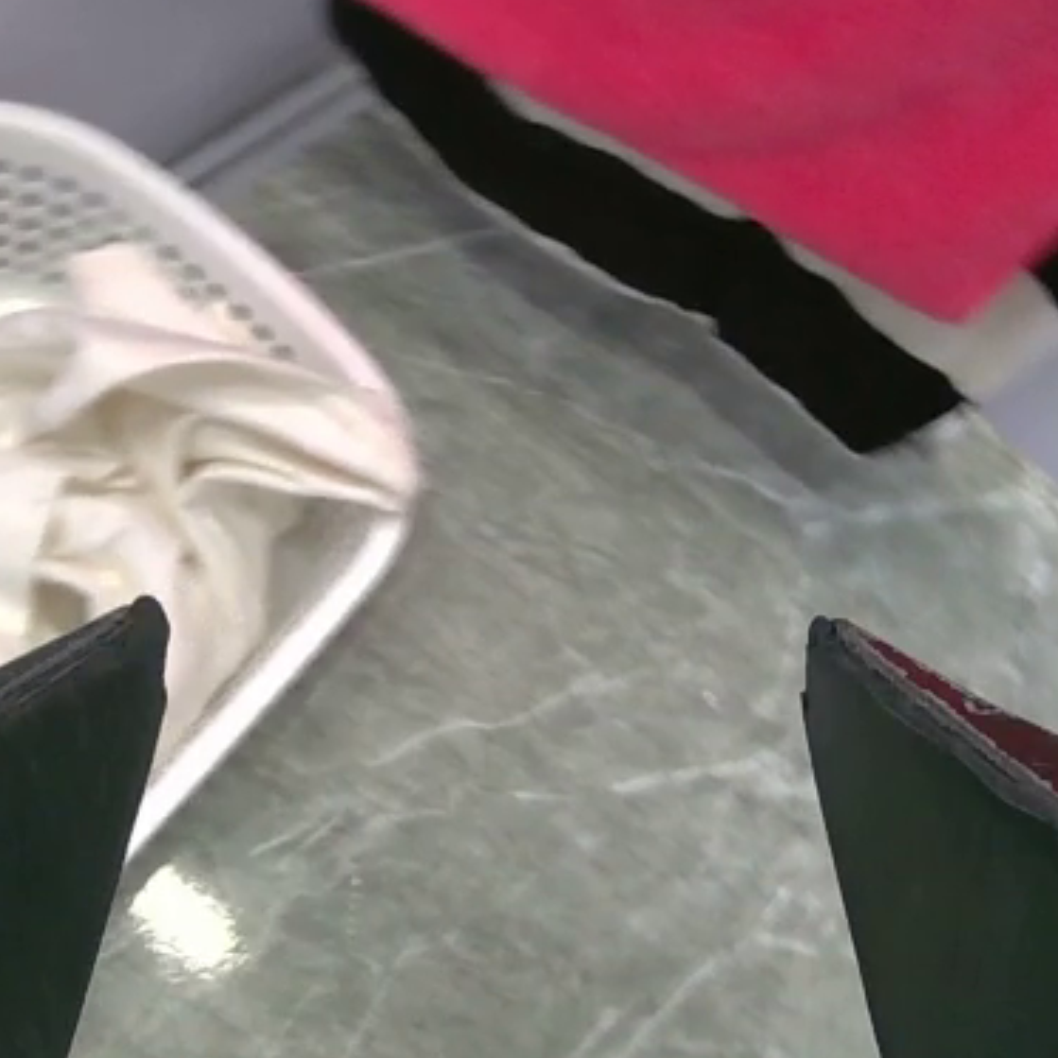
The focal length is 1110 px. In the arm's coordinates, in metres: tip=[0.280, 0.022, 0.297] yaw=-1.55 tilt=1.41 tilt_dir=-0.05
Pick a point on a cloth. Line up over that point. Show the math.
Cloth: pixel (911, 38)
Where the gripper would land: (189, 932)
Offset right in the image ≈ 0.146 m
Offset up in the image ≈ 0.238 m
Image right, in the arm's axes = (cos(yaw), sin(yaw)) = (cos(-1.55), sin(-1.55)) = (0.021, -1.000)
Image up, in the arm's axes = (-sin(yaw), cos(yaw)) = (1.000, 0.021)
Move = offset right × image right + offset up × image up = 0.146 × (0.021, -1.000) + 0.238 × (1.000, 0.021) = (0.241, -0.141) m
Goal = tip + move = (0.280, 0.022) + (0.241, -0.141) = (0.521, -0.119) m
Length of the move = √(0.241² + (-0.141)²) = 0.279 m
Already lined up (within 0.02 m)? 0.279 ≥ 0.02, so no
